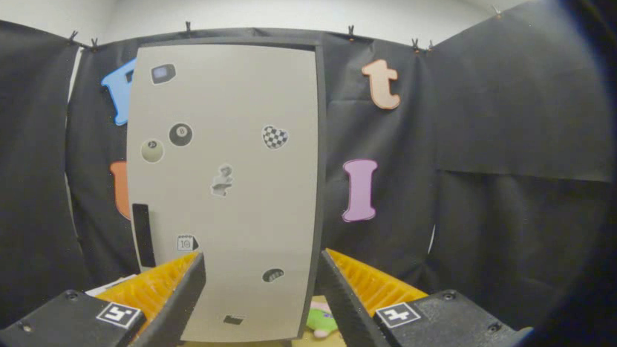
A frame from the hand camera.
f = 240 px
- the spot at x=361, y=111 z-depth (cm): 101.1
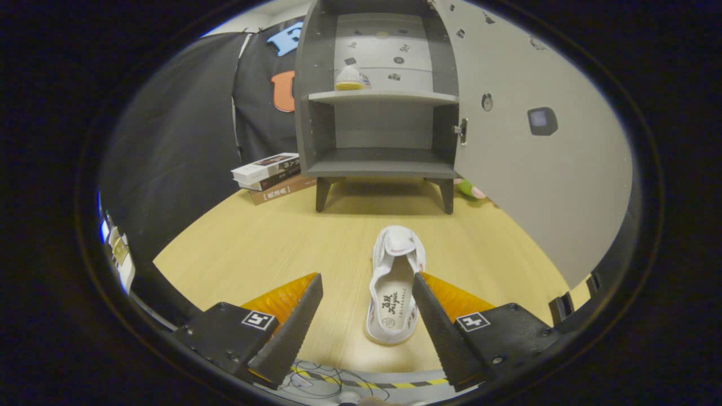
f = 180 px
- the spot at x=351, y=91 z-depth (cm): 31.0
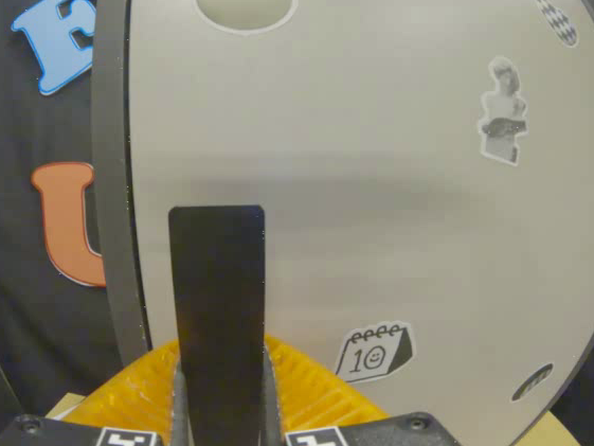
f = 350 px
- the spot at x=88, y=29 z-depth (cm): 63.8
